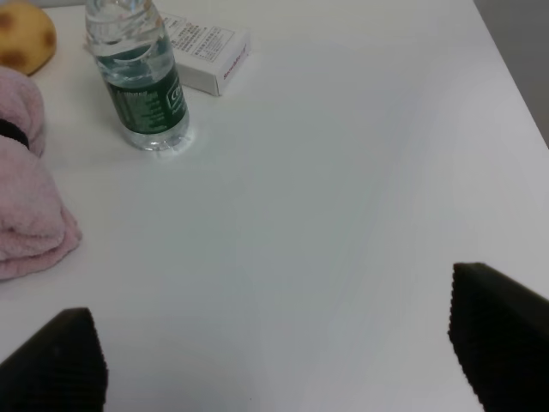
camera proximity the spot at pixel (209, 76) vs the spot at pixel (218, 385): the spot at pixel (218, 385)
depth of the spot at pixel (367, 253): 33.9 centimetres
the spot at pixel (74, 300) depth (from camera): 32.6 centimetres
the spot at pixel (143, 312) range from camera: 32.1 centimetres
